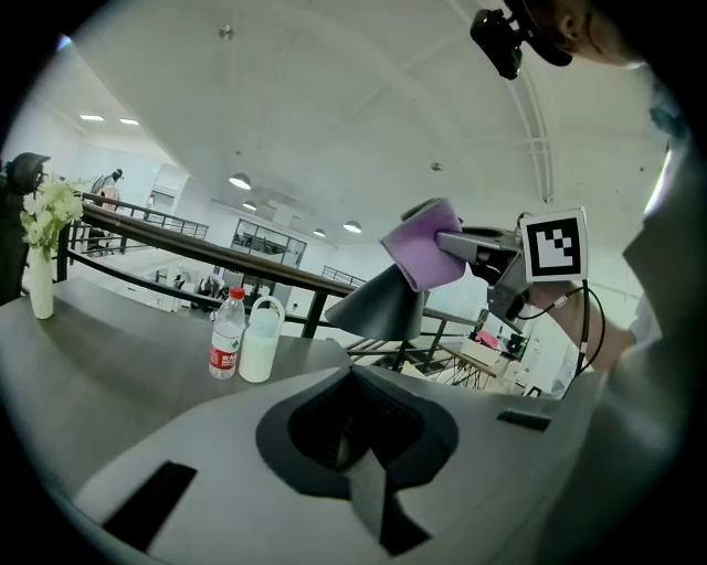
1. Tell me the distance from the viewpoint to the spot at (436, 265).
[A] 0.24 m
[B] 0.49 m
A
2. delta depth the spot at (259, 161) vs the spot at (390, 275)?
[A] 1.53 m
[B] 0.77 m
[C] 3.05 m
C
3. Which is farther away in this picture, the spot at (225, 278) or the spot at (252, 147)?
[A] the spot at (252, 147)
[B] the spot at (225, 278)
B
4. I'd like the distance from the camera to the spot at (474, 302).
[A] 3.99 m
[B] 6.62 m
A
